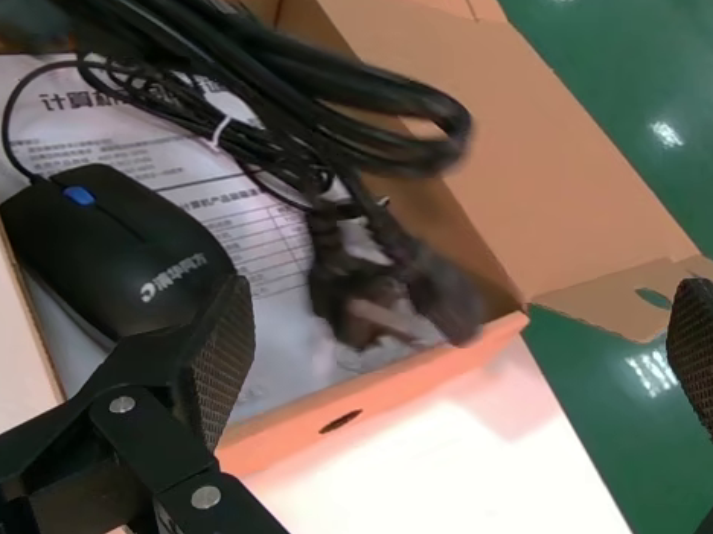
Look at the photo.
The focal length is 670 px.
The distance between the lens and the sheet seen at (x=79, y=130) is 320 mm.
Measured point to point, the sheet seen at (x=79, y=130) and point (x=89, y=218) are 68 mm apart.
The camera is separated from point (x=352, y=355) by 303 mm.
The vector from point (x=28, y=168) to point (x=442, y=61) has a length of 219 mm.
